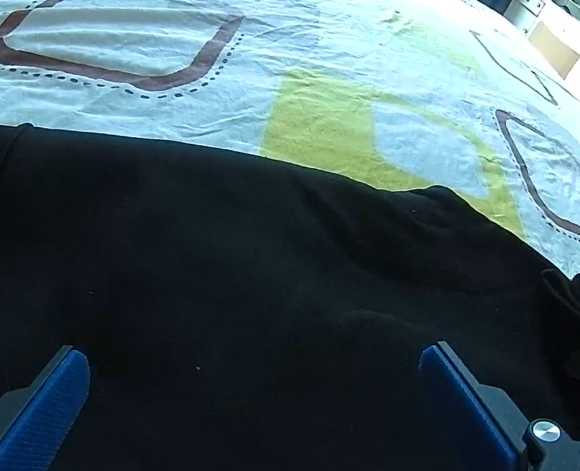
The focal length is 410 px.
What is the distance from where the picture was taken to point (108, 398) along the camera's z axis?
11.7 centimetres

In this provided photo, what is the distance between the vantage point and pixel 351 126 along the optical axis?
0.308 m

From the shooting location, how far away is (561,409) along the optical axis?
0.184 metres

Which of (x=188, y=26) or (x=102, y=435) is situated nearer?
(x=102, y=435)

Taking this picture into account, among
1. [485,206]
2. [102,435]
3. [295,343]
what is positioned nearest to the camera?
[102,435]

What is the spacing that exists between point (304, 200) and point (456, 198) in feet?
0.418

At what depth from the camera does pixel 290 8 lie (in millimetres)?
446

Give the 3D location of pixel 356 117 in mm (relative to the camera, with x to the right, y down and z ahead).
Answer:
(56, -96, 318)

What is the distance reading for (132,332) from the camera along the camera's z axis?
133mm

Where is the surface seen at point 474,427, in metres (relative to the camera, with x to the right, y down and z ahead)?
(0.043, 0.043, 0.077)

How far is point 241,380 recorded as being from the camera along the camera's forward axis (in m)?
0.136

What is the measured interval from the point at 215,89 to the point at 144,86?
5.2 centimetres

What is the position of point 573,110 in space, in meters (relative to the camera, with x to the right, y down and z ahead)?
(0.725, -0.307, 0.799)

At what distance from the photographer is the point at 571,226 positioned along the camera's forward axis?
37.5cm

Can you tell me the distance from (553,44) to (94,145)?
2.767 m

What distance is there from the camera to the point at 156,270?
149 millimetres

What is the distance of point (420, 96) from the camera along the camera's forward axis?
40.8 centimetres

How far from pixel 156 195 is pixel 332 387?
107 mm

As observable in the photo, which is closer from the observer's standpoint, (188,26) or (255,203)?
(255,203)

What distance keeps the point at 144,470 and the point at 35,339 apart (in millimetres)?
60

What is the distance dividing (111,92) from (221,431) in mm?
223

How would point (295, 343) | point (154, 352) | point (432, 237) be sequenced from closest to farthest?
point (154, 352) < point (295, 343) < point (432, 237)

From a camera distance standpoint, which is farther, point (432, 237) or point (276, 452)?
point (432, 237)
